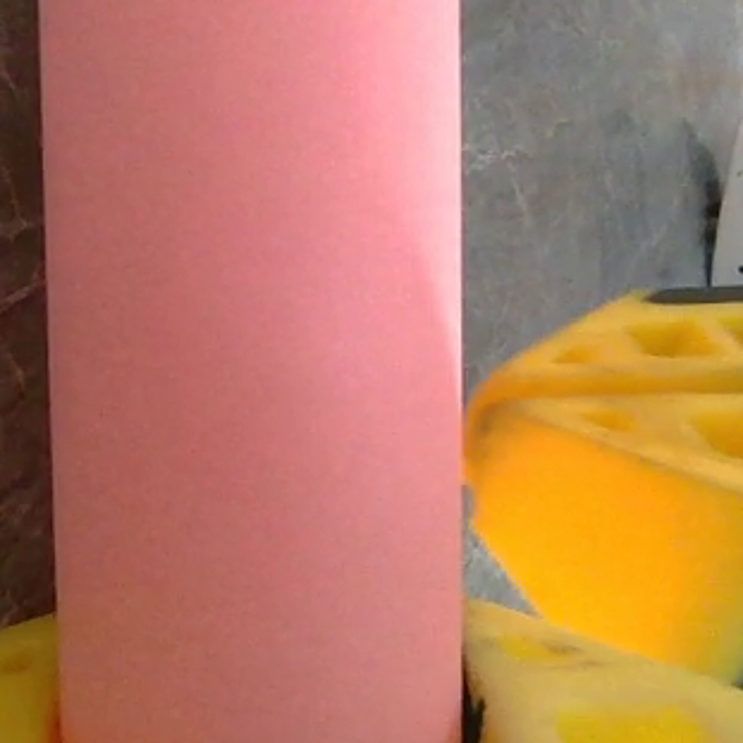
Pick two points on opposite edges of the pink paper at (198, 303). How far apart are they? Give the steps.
Actual size ≈ 3.1 cm
Opposite edges: (51, 305), (460, 300)
Size in pixels = sqrt((460 - 51)^2 + (305 - 300)^2) = 409 px
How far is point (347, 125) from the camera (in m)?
0.064
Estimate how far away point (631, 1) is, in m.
0.283
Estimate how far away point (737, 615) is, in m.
0.096
